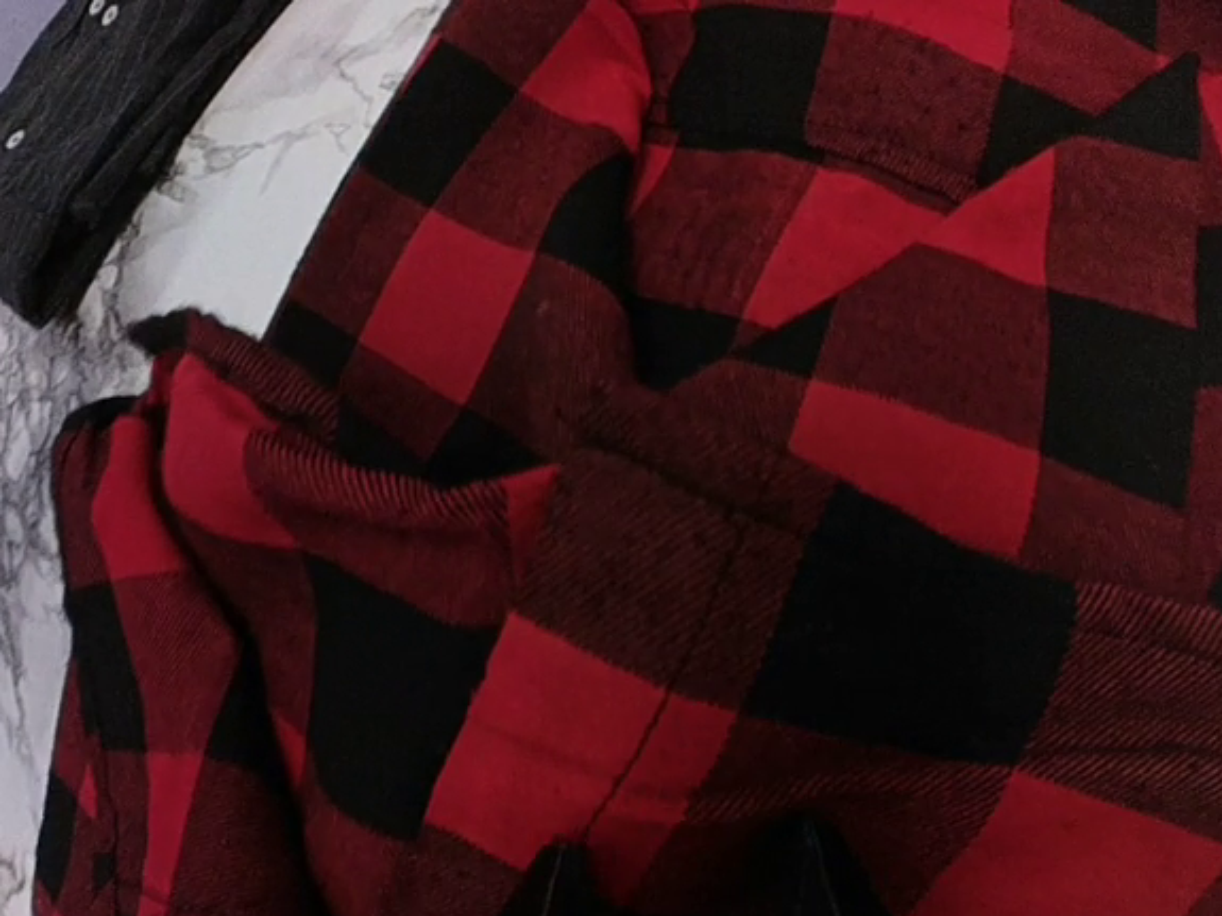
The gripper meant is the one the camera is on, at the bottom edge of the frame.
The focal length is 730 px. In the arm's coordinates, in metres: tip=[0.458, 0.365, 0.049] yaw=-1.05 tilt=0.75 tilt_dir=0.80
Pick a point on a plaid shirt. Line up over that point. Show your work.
Plaid shirt: at (772, 413)
Spot straight below the gripper: (671, 875)
Gap right in the image ~ 0.016 m
Gap up in the image ~ 0.068 m
Image right, in the arm's axes = (cos(yaw), sin(yaw)) = (cos(-1.05), sin(-1.05)) = (0.498, -0.867)
Image up, in the arm's axes = (-sin(yaw), cos(yaw)) = (0.867, 0.498)
Move = gap right * image right + gap up * image up = 0.016 * (0.498, -0.867) + 0.068 * (0.867, 0.498) = (0.067, 0.020) m
Target = tip + move = (0.458, 0.365) + (0.067, 0.020) = (0.525, 0.385) m
Length of the move = sqrt(0.067**2 + 0.020**2) = 0.070 m
Lined up already (within 0.02 m)? 0.070 >= 0.02, so no
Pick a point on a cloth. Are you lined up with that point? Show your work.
Cloth: at (100, 105)
Spot straight below the gripper: (671, 875)
Gap right in the image ~ -0.240 m
Gap up in the image ~ 0.244 m
Image right, in the arm's axes = (cos(yaw), sin(yaw)) = (cos(-1.05), sin(-1.05)) = (0.498, -0.867)
Image up, in the arm's axes = (-sin(yaw), cos(yaw)) = (0.867, 0.498)
Move = gap right * image right + gap up * image up = -0.240 * (0.498, -0.867) + 0.244 * (0.867, 0.498) = (0.092, 0.330) m
Target = tip + move = (0.458, 0.365) + (0.092, 0.330) = (0.550, 0.695) m
Length of the move = sqrt(0.092**2 + 0.330**2) = 0.343 m
Lined up (within 0.02 m)? 0.343 >= 0.02, so no
